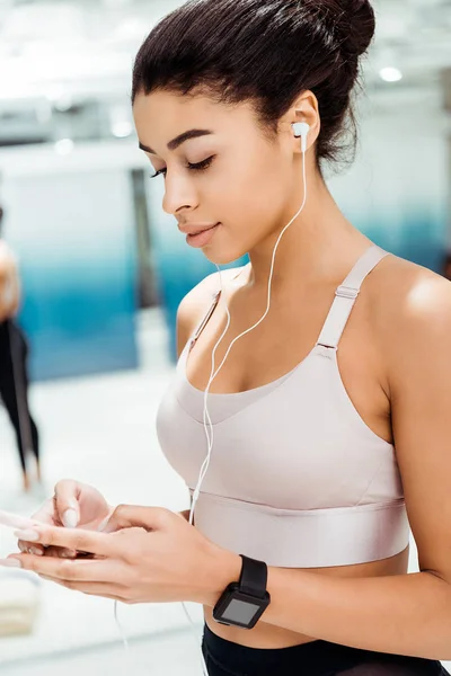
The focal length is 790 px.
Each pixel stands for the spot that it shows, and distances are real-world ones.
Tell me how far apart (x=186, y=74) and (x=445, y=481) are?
2.06 ft

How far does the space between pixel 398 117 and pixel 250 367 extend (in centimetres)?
354

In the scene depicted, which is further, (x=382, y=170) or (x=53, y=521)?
(x=382, y=170)

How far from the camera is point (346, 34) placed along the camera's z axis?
1178 millimetres

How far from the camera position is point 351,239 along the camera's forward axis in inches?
46.4

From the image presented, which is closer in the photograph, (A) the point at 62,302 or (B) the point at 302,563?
(B) the point at 302,563

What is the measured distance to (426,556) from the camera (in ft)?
3.29

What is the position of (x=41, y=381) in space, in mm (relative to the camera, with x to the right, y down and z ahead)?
(-1053, 248, 4508)

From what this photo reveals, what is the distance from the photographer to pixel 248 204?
3.62 ft

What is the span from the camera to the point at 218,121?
106 centimetres

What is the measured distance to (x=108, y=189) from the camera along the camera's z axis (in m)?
4.45

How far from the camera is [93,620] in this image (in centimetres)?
309

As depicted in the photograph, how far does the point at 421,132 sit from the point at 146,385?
2.17m

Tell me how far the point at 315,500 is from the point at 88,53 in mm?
3261

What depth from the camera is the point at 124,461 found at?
14.3 ft

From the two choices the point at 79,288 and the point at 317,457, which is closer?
the point at 317,457

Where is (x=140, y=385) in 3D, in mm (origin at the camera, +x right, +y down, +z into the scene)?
(-513, 289, 4758)

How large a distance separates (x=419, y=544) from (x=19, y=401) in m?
3.33

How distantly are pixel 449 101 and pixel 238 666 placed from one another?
12.2 ft

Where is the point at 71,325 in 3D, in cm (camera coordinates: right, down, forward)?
(-87, -7, 448)

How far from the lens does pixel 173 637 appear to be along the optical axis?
298 cm
